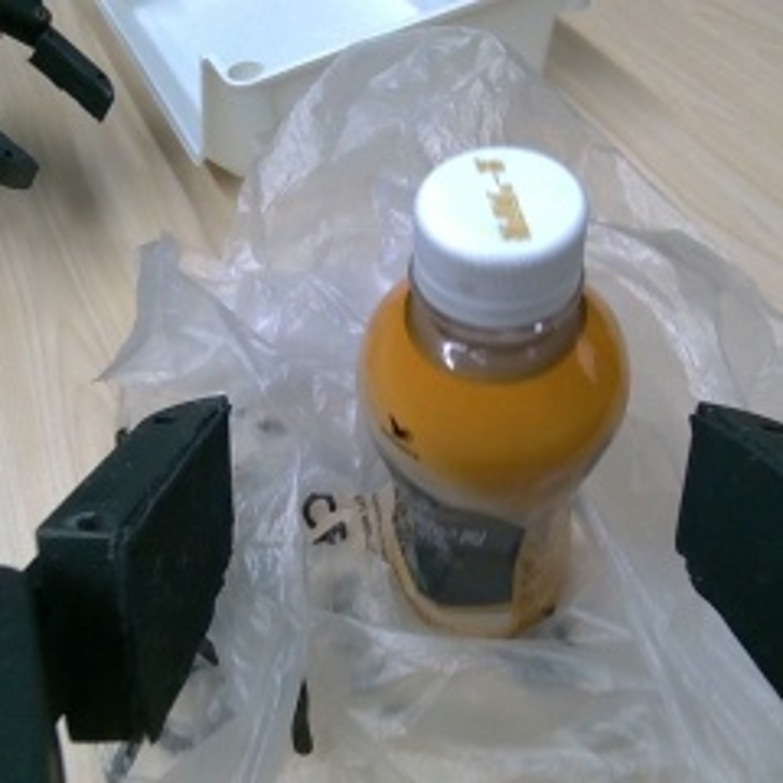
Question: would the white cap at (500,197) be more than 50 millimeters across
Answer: no

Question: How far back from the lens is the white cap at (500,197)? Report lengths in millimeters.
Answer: In camera coordinates, the white cap at (500,197) has a depth of 121 millimeters.

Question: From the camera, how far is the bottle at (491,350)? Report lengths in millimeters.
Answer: The z-distance from the camera to the bottle at (491,350) is 131 millimeters.

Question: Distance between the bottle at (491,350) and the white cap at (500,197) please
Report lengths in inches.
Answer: In the real scene, the bottle at (491,350) and the white cap at (500,197) are separated by 1.1 inches, point to point.

